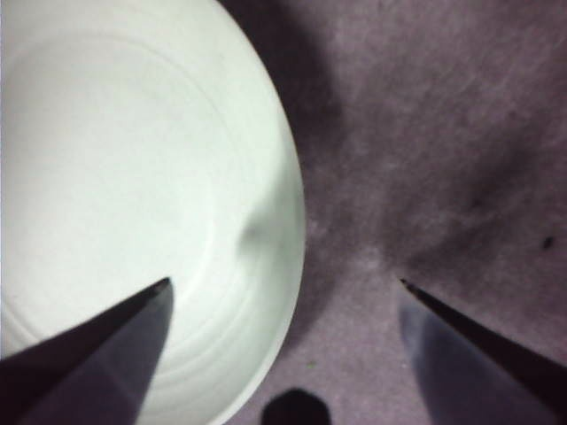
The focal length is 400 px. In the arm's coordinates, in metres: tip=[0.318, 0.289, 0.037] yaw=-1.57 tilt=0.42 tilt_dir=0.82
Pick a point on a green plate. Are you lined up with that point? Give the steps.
Green plate: at (292, 222)
Spot straight below the gripper: (293, 285)
Error right in the picture ≈ -0.002 m
Error up in the picture ≈ 0.021 m
Picture right, in the arm's axes = (cos(yaw), sin(yaw)) = (cos(-1.57), sin(-1.57)) = (0.001, -1.000)
Picture up, in the arm's axes = (-sin(yaw), cos(yaw)) = (1.000, 0.001)
Move = error right · picture right + error up · picture up = -0.002 · (0.001, -1.000) + 0.021 · (1.000, 0.001) = (0.021, 0.002) m
Goal = tip + move = (0.318, 0.289) + (0.021, 0.002) = (0.339, 0.291) m
Distance to move = √(0.021² + 0.002²) = 0.021 m
Lined up (within 0.02 m)? 0.021 ≥ 0.02, so no
